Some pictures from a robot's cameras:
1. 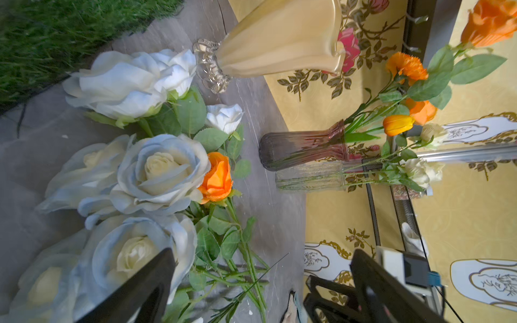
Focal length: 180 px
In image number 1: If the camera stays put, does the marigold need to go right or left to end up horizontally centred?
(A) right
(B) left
(B) left
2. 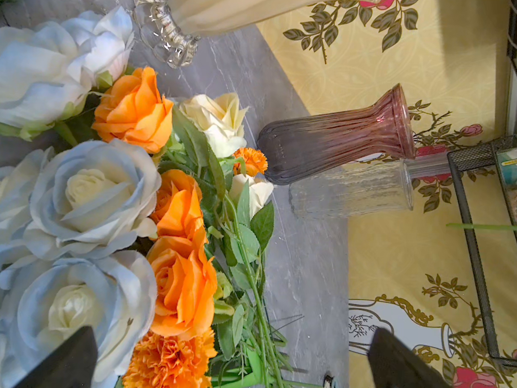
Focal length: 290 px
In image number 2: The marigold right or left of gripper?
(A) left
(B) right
(A) left
